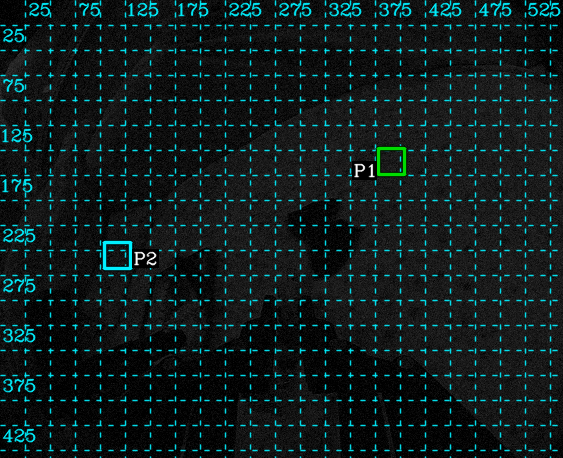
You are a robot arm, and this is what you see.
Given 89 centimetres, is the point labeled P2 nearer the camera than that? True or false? True.
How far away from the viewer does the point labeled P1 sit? 27.3 centimetres.
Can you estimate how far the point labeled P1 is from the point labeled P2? 84.5 centimetres.
